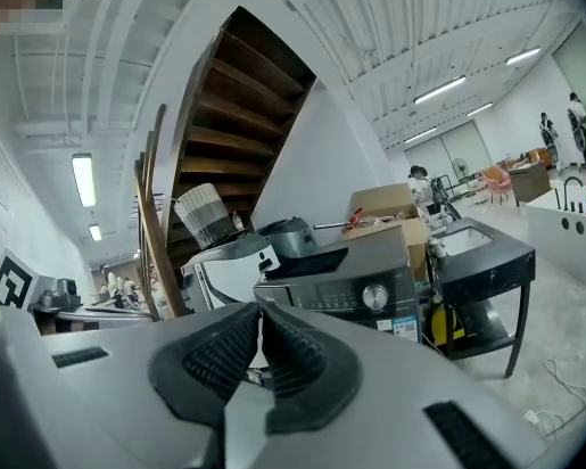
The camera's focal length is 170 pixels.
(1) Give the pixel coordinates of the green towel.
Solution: Not in this picture
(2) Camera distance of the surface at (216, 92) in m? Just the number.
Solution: 1.04
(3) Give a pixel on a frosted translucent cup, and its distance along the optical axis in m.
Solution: No frosted translucent cup visible
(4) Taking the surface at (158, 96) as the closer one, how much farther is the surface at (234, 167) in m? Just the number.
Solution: 0.84
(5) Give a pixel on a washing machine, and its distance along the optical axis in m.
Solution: (349, 290), 0.49m
